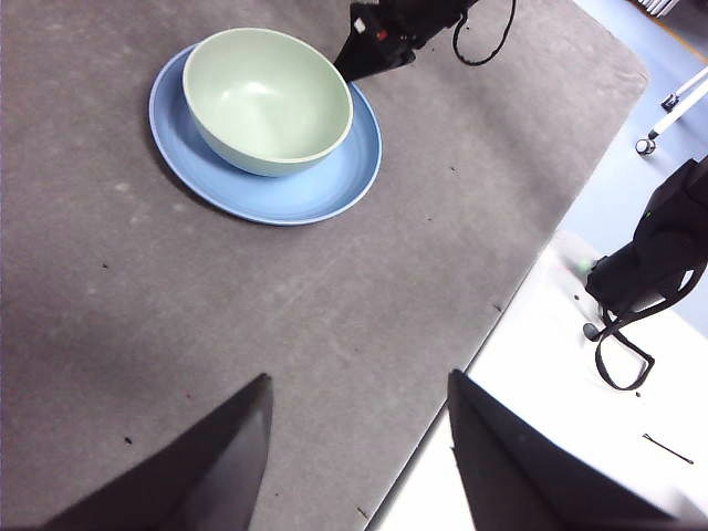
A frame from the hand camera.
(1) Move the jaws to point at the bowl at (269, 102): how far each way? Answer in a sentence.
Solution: Pointing the fingers straight at the bowl calls for a shift of 89 mm left and 50 mm up.
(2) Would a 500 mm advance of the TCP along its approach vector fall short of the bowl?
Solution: no
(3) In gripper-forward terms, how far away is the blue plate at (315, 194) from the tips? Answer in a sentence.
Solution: The forward offset of the blue plate from the gripper's fingertips along the gripper's pointing direction is 341 mm.
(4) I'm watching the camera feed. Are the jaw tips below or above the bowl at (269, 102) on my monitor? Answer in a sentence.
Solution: The jaw tips appear below the bowl at (269, 102) in the photo.
